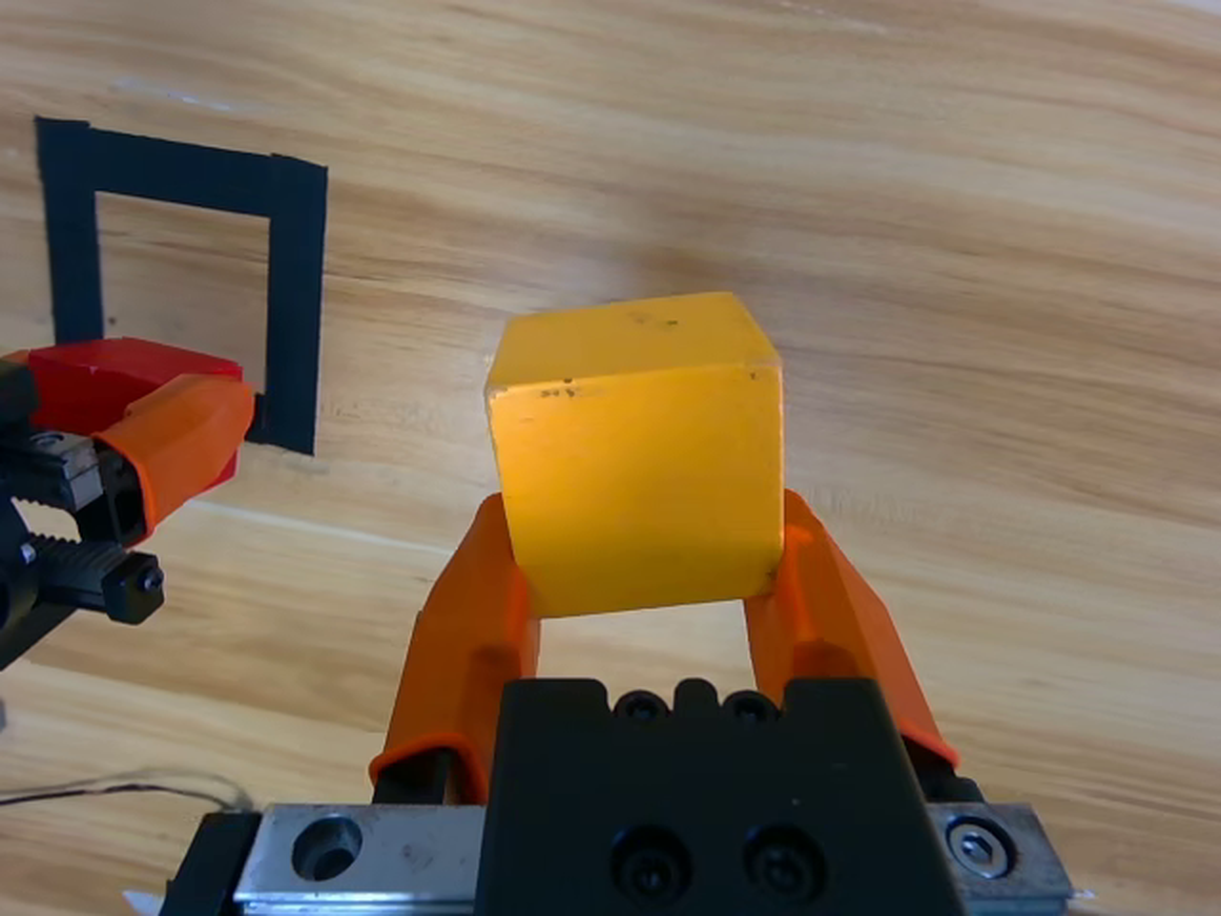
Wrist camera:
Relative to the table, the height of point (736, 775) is 19.7 cm.
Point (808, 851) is 20.3 cm above the table.
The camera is 25.7 cm above the table.
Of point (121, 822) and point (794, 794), point (121, 822) is lower.
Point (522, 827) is 20.3 cm above the table.
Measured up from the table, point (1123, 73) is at 0.0 cm.
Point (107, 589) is 11.5 cm above the table.
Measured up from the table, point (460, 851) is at 19.9 cm.
